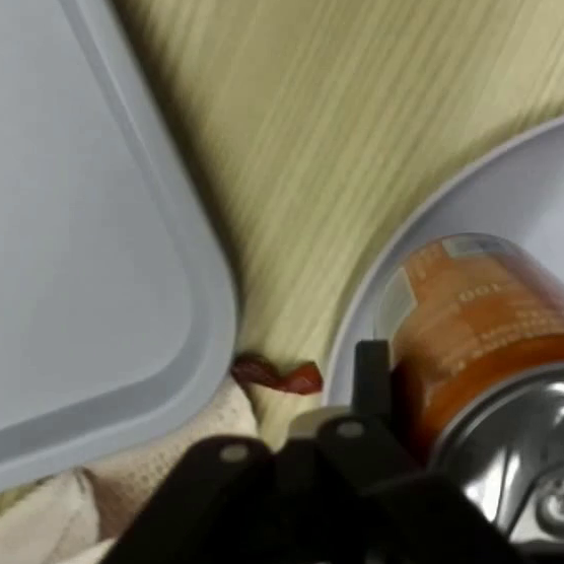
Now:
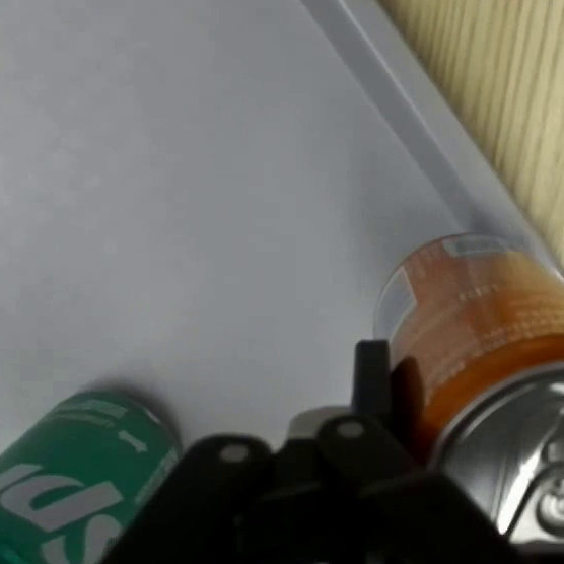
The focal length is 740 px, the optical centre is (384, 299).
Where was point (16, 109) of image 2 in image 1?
out of view
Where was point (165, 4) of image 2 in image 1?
out of view
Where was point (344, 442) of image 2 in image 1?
on the gripper
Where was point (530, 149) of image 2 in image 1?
[180, 26]
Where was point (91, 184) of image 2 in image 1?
out of view
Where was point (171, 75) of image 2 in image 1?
out of view
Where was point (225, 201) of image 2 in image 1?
out of view
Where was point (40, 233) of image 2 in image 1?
out of view
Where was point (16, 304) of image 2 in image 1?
out of view
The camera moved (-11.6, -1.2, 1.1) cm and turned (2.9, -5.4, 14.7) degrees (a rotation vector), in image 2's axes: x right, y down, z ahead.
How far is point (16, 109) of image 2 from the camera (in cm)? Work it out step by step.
Match in image 1: out of view, so can't triangulate
Estimated depth ≈ 25.8 cm
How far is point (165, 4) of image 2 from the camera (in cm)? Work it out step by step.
Match in image 1: out of view, so can't triangulate
Estimated depth ≈ 24.6 cm
